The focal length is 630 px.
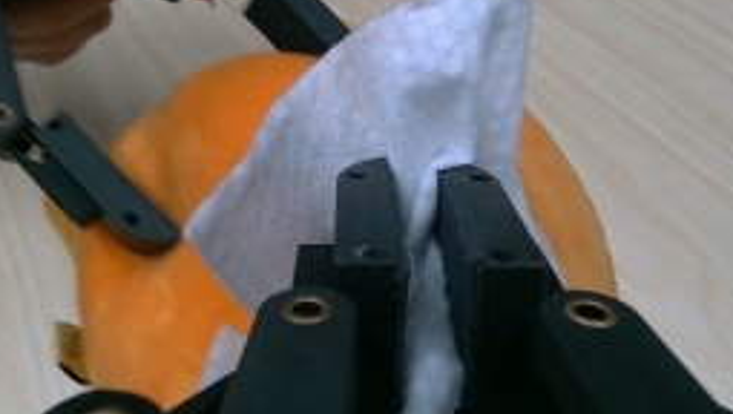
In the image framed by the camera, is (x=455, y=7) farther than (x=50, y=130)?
No

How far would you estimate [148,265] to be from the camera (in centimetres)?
13.7

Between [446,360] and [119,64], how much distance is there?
0.262 metres

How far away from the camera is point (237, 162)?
0.119 m

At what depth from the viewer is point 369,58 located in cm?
10.7

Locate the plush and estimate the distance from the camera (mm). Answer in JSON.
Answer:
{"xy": [142, 306], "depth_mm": 115}

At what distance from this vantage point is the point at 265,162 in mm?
110

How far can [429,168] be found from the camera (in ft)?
0.345

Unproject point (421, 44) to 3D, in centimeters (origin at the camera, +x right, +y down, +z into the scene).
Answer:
(0.9, -2.8, 10.5)

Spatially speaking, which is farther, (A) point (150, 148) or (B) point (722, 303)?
(B) point (722, 303)

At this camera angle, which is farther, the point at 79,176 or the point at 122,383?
the point at 79,176

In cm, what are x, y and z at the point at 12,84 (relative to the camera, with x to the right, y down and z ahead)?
(-7.7, -2.7, 13.2)

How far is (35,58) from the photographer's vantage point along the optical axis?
0.203m

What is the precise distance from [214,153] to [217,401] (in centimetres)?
8.0

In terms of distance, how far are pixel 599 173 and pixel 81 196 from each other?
0.608ft

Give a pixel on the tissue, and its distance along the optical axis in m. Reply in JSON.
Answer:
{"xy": [418, 79], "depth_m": 0.104}

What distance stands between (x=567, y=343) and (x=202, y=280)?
2.81 inches

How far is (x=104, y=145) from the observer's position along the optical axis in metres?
0.261

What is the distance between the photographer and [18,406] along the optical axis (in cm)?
19.4
